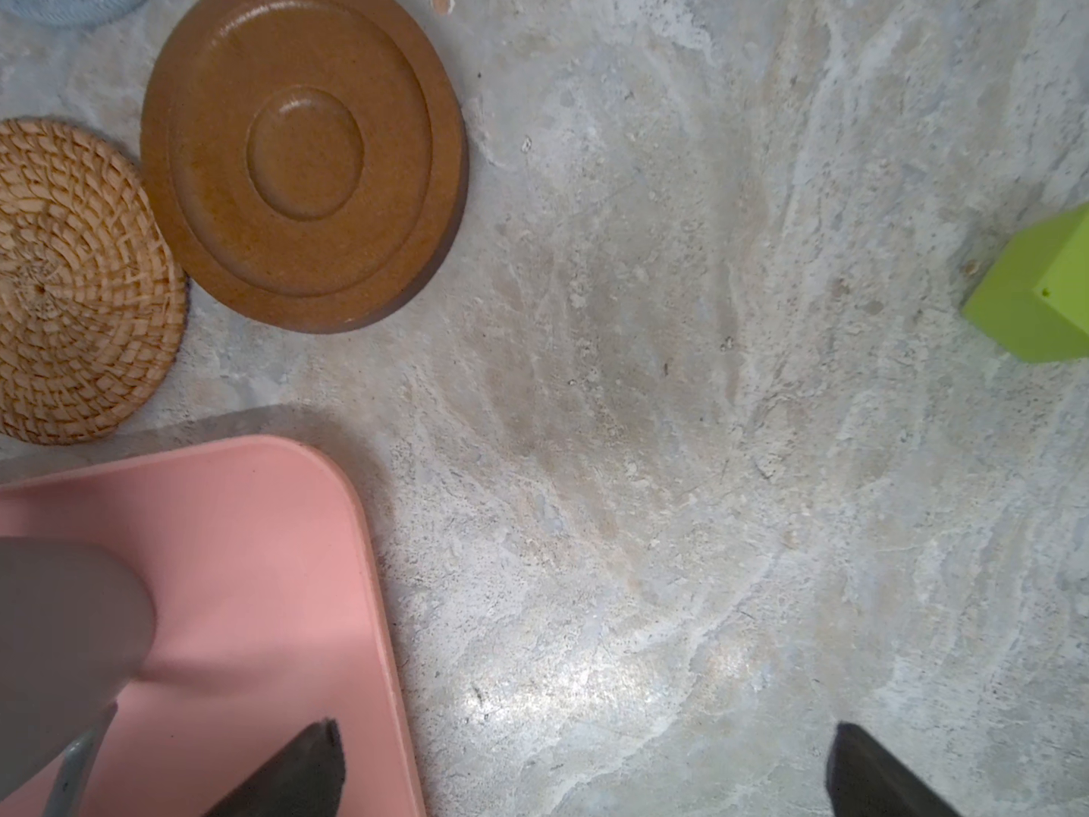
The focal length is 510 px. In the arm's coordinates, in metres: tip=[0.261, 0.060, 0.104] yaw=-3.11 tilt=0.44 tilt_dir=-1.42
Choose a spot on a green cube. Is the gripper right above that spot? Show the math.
Green cube: at (1068, 285)
Going straight down, the gripper lands at: (593, 592)
Offset right in the picture ≈ 0.135 m
Offset up in the picture ≈ 0.095 m
Picture right, in the arm's axes = (cos(yaw), sin(yaw)) = (cos(-3.11), sin(-3.11)) = (-1.000, -0.032)
Picture up, in the arm's axes = (-sin(yaw), cos(yaw)) = (0.032, -1.000)
Move = offset right × picture right + offset up × picture up = 0.135 × (-1.000, -0.032) + 0.095 × (0.032, -1.000) = (-0.132, -0.099) m
Target = tip + move = (0.261, 0.060) + (-0.132, -0.099) = (0.129, -0.039) m
Distance to move = √((-0.132)² + (-0.099)²) = 0.165 m
Lined up (within 0.02 m)? 0.165 ≥ 0.02, so no
